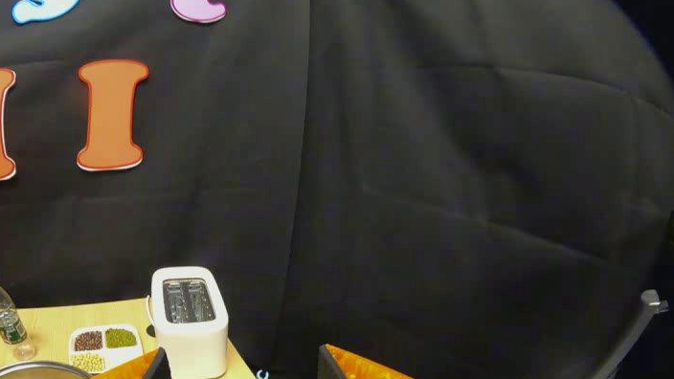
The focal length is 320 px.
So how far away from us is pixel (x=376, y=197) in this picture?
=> Roughly 0.831 m.
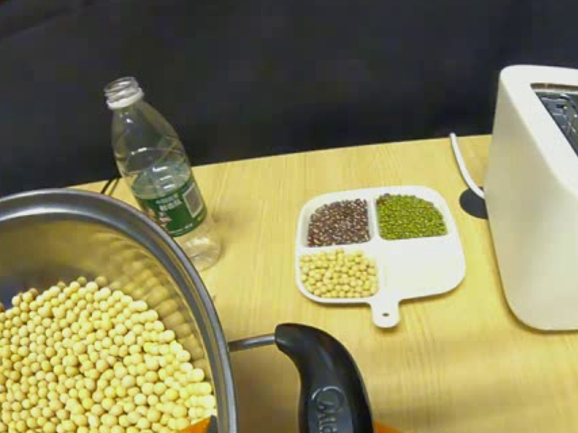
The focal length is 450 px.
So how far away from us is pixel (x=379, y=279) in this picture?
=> Roughly 0.414 m.
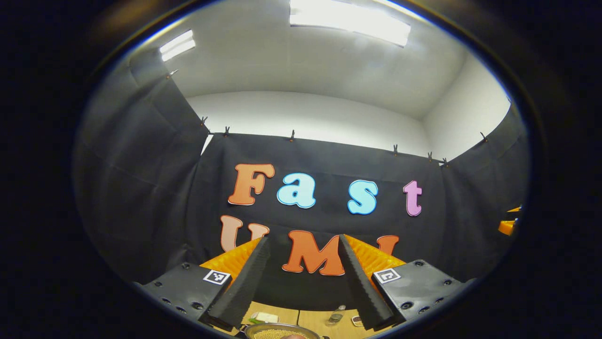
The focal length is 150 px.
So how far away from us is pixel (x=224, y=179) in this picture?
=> Roughly 0.843 m.
